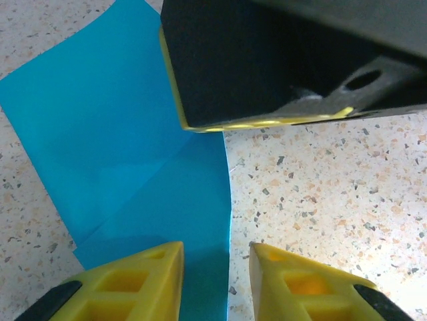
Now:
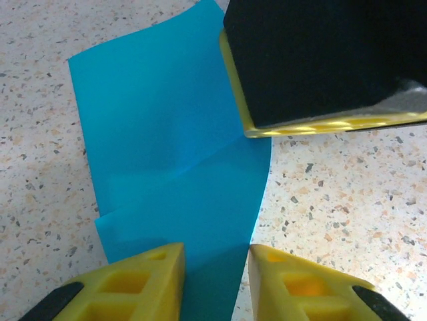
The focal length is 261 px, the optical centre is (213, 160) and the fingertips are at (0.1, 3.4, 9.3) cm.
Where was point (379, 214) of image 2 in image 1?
[345, 203]
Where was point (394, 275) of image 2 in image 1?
[356, 259]
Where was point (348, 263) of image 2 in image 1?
[315, 249]
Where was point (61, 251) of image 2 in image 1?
[42, 248]
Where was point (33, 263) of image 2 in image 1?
[15, 260]
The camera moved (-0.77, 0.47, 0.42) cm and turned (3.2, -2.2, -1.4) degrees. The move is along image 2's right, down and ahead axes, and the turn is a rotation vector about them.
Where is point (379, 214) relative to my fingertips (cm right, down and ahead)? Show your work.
In image 1: (345, 203)
Lens distortion: small, but the point shifts too little to triangulate reliably
Depth: about 11.6 cm
Right of the camera = (x - centre x) * depth / focal length = (379 - 213) * 11.6 / 261 = 7.4 cm
Down from the camera = (y - centre y) * depth / focal length = (214 - 160) * 11.6 / 261 = 2.4 cm
From the fingertips = (right, down, depth) - fingertips = (7.4, 2.4, 11.6) - (0.1, 3.4, 9.3) = (7.3, -1.0, 2.3) cm
Between the fingers? no
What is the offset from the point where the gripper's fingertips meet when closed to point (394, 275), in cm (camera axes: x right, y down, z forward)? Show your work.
In image 1: (356, 259)
Lens distortion: small
Corrected for the turn = (356, 259) rotated by (-3.2, 2.2, 1.4) degrees = (370, 282)
Disparity in x = 370 - 394 = -24 px
Pixels from centre = 370 - 213 = 157 px
Depth = (focal length * move right - pixels from centre * move ahead) / disparity = (261 * (-0.77) - 157 * 0.42) / (-24) = (-200.97 - 65.94) / (-24) = -266.91 / (-24) = 11.1 cm
Right of the camera = (x - centre x) * depth / focal length = (394 - 213) * 11.1 / 261 = 7.7 cm
Down from the camera = (y - centre y) * depth / focal length = (275 - 160) * 11.1 / 261 = 4.9 cm
From the fingertips = (right, down, depth) - fingertips = (7.7, 4.9, 11.1) - (0.1, 3.4, 9.3) = (7.6, 1.5, 1.8) cm
Between the fingers? no
